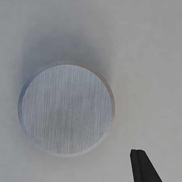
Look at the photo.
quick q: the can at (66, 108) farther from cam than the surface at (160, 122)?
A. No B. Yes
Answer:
A
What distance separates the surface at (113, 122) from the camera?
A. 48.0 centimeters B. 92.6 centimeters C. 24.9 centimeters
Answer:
C
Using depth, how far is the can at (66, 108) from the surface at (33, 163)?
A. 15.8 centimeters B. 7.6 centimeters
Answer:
B
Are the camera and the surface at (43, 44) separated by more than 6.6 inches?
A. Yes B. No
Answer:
A
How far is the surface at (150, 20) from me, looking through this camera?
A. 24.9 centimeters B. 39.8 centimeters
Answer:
A
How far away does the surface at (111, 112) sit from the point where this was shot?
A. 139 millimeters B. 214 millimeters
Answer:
B
